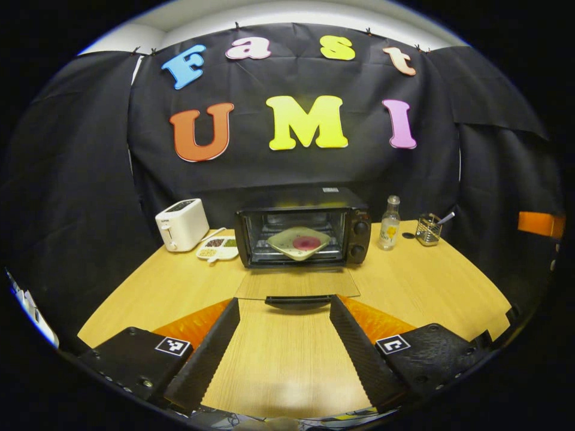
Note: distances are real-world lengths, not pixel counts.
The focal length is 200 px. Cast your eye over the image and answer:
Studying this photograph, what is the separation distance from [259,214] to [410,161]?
76.0cm

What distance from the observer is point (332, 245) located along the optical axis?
0.509m

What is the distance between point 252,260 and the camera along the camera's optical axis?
49.1 cm

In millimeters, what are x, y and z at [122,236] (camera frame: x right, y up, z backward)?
(-735, -99, -612)

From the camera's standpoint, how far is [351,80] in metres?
0.624

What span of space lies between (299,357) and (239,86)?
39.91 inches

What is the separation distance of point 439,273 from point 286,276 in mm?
436

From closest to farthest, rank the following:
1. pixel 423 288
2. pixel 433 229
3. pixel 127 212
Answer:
1. pixel 423 288
2. pixel 433 229
3. pixel 127 212

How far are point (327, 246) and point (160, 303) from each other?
18.62 inches

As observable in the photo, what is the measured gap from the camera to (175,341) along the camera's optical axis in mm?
64

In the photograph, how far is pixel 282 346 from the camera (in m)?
0.260

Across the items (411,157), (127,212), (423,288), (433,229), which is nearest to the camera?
(423,288)

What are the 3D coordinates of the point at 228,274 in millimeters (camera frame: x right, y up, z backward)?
(-159, -180, -478)

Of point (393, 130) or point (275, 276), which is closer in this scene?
point (275, 276)

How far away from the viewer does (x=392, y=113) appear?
65.6 centimetres

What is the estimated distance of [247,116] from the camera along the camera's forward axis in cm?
68.7

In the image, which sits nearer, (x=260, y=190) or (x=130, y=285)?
(x=130, y=285)

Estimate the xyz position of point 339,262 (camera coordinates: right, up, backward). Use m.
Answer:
(0.135, -0.137, -0.466)

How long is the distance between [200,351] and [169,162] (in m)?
0.879

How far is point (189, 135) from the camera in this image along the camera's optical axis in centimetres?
68.9

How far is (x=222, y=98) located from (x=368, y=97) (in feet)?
2.103

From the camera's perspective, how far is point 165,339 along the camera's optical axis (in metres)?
0.063

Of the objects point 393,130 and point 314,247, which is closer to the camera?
point 314,247
